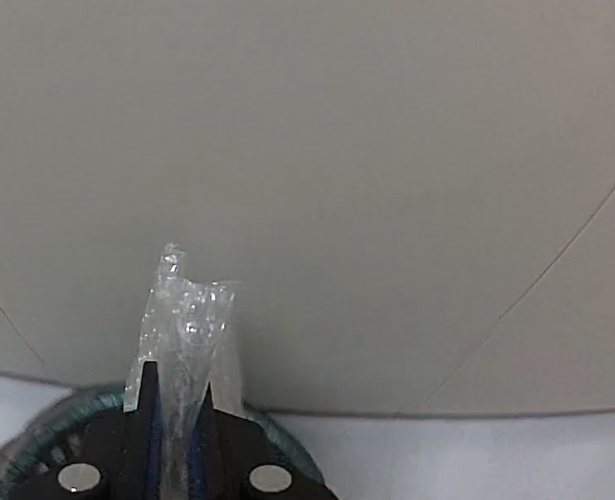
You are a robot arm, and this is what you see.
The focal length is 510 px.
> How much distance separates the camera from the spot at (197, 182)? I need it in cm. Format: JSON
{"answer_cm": 23.8}
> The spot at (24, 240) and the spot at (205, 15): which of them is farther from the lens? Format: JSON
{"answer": "spot at (24, 240)"}
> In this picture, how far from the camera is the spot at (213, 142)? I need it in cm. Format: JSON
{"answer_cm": 21.5}
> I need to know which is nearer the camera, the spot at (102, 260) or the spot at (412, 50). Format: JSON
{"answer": "spot at (412, 50)"}
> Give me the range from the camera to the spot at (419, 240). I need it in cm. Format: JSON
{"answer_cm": 28.0}
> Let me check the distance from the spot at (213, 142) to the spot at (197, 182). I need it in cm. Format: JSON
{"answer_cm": 2.9}
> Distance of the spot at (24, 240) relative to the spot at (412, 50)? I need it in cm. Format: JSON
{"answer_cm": 24.5}
